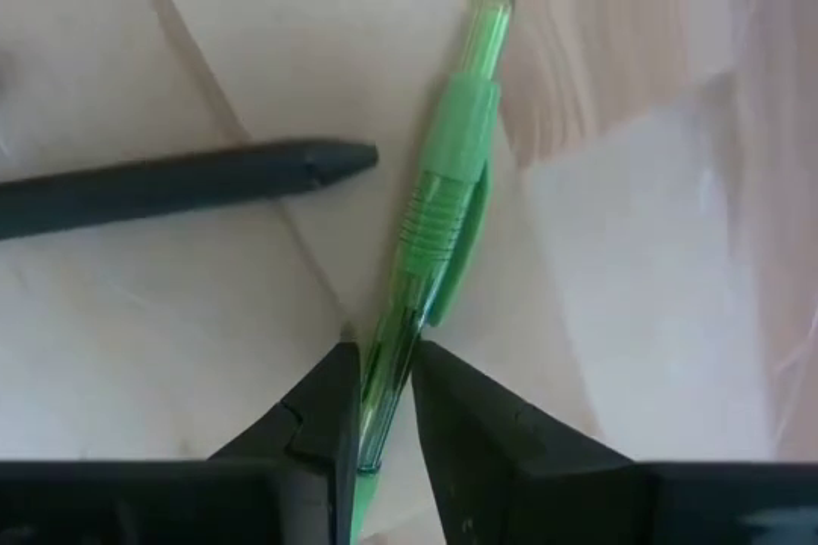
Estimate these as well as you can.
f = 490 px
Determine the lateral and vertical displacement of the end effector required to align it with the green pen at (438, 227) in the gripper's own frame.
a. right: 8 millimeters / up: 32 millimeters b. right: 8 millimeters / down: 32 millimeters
a. right: 8 millimeters / up: 32 millimeters

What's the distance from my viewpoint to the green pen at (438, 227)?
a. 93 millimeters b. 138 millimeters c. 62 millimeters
a. 93 millimeters

